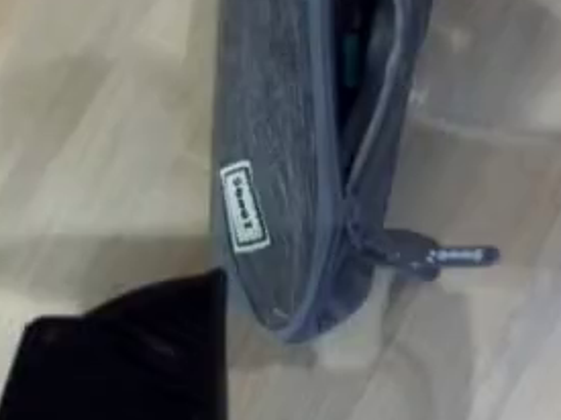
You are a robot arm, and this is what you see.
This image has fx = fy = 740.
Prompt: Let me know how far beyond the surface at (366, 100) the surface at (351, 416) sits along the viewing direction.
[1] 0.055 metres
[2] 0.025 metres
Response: [1] 0.055 metres

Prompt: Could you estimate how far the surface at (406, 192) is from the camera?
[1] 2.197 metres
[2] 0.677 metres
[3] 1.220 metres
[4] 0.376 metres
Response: [4] 0.376 metres

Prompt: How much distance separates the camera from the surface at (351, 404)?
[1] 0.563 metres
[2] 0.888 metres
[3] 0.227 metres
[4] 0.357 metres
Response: [4] 0.357 metres

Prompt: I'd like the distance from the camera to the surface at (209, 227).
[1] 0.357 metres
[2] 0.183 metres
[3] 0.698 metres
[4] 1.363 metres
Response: [1] 0.357 metres

